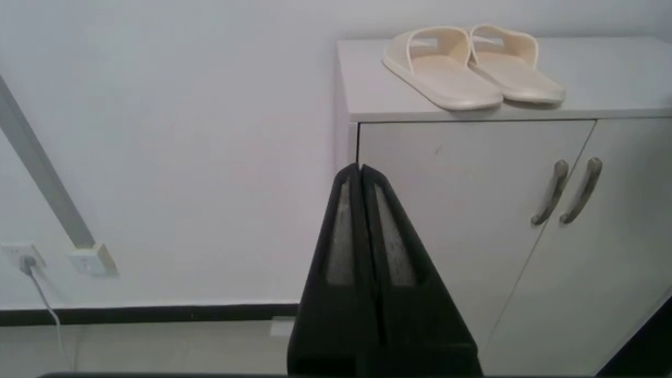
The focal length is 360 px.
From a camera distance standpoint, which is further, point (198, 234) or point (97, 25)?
point (198, 234)

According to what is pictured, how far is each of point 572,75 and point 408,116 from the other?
0.231 metres

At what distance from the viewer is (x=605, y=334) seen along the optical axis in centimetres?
56.6

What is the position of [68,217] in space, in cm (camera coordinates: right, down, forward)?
(-50.8, 5.4, 65.2)

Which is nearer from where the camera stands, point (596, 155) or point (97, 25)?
point (596, 155)

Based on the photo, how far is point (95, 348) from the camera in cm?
80.7

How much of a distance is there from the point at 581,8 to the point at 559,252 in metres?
0.369

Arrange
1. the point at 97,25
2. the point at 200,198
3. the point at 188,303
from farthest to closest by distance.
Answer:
1. the point at 188,303
2. the point at 200,198
3. the point at 97,25

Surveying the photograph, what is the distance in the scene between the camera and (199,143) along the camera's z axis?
0.597 m

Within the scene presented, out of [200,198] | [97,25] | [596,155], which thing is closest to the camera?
[596,155]

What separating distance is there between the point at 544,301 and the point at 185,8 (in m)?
0.650

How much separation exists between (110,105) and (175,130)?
102 millimetres

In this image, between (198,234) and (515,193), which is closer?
(515,193)

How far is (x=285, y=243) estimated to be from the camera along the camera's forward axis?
0.738 meters

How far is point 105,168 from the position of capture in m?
0.611

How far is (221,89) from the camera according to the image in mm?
550

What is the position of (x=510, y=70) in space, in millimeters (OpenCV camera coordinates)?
(177, -121, 362)

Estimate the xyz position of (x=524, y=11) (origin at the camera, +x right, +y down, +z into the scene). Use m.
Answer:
(0.278, -0.262, 0.523)

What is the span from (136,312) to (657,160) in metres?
0.986

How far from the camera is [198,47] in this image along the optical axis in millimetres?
514

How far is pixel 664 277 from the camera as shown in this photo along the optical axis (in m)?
0.483

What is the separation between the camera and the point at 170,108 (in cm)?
56.1

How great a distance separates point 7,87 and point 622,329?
102.8 centimetres
